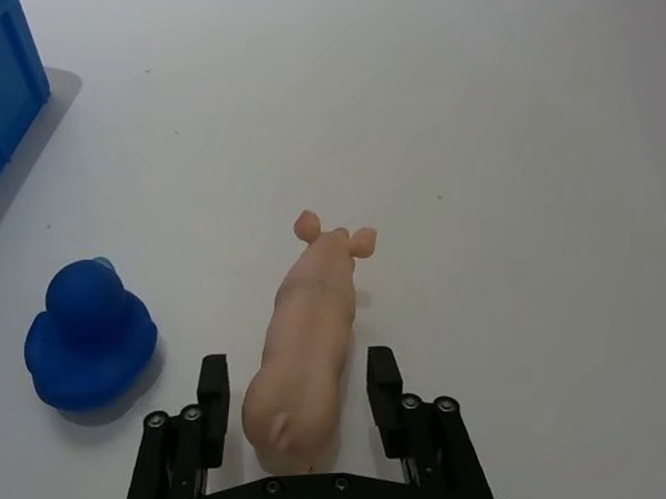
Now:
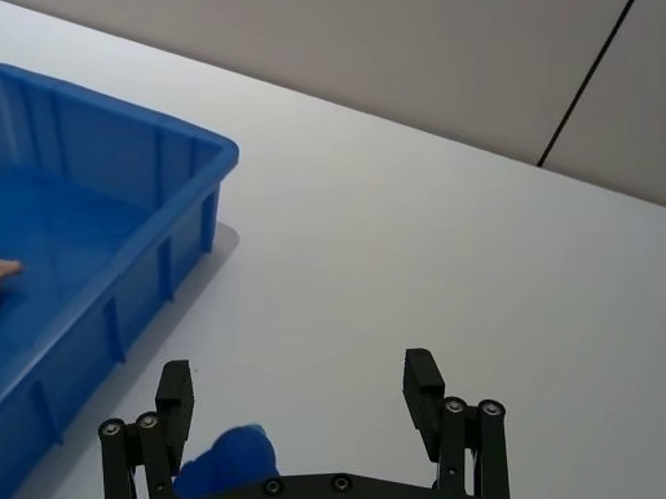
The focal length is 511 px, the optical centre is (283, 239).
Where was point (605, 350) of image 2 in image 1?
[490, 111]
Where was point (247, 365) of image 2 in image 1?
[107, 208]
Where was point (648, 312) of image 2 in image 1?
[532, 65]
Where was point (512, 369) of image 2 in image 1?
[394, 149]
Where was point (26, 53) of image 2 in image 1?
out of view
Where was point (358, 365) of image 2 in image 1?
[230, 181]
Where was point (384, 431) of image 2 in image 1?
[263, 237]
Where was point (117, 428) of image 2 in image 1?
on the gripper
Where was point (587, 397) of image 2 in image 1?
[472, 159]
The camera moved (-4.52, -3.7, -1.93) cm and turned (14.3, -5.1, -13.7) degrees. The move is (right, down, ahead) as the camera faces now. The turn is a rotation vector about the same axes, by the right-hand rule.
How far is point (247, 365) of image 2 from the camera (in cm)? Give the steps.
Same point in image 1: (107, 208)
Lens distortion: small
Without the rotation = (107, 208) rotated by (-14.3, 5.1, 13.7) degrees = (152, 300)
Parallax in x = 152 - 247 = -95 px
Pixels from centre = 152 - 283 = -131 px
Depth = (focal length * move right - pixels from centre * move ahead) / parallax = (511 * (-4.52) - (-131) * (-1.93)) / (-95) = (-2309.72 - 252.83) / (-95) = -2562.55 / (-95) = 27.0 cm
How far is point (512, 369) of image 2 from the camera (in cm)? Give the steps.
Same point in image 1: (394, 149)
Lens distortion: small
Without the rotation = (394, 149) rotated by (-14.3, 5.1, 13.7) degrees = (445, 311)
Parallax in x = 445 - 512 = -67 px
Pixels from centre = 445 - 283 = 162 px
Depth = (focal length * move right - pixels from centre * move ahead) / parallax = (511 * (-4.52) - 162 * (-1.93)) / (-67) = (-2309.72 - (-312.66)) / (-67) = -1997.06 / (-67) = 29.8 cm
